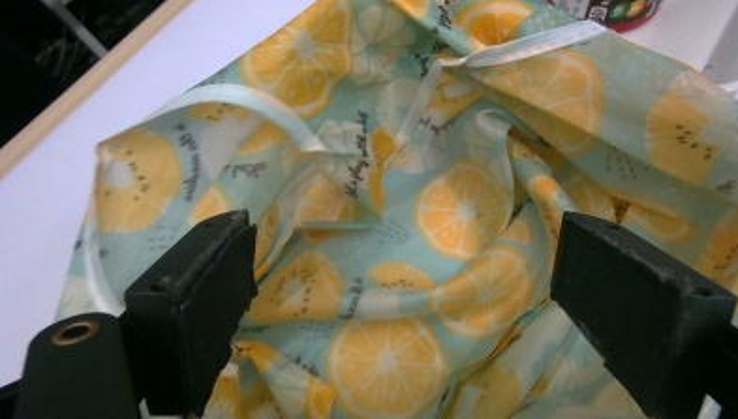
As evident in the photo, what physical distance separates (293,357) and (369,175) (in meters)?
0.09

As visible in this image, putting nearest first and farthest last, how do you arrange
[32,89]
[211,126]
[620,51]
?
[620,51]
[211,126]
[32,89]

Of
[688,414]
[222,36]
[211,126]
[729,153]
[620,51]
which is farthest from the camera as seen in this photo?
[222,36]

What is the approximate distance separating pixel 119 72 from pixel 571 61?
1.098 ft

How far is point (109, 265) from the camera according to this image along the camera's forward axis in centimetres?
15.1

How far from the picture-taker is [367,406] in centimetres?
17.3

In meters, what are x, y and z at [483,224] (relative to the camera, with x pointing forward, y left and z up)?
(0.197, -0.055, -0.007)

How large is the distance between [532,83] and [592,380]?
4.37 inches

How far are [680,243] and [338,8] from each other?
0.16 metres

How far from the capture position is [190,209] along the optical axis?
0.17 metres

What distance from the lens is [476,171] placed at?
0.650 feet

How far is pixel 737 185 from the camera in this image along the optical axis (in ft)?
0.40

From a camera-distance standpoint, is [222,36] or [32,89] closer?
[222,36]

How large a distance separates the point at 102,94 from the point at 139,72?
0.110 feet

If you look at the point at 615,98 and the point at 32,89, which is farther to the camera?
the point at 32,89

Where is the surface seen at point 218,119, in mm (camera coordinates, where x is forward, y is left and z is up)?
(167, 62, 37)

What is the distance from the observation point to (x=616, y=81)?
5.50 inches

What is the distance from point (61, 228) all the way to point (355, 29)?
0.766 feet

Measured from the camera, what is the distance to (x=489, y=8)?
16.3cm

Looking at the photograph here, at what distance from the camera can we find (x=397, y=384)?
17.5 centimetres

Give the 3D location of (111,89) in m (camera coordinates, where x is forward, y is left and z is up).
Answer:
(0.319, 0.203, 0.095)

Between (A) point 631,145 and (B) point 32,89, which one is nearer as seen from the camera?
(A) point 631,145

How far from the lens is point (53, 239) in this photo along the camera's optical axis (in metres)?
0.26
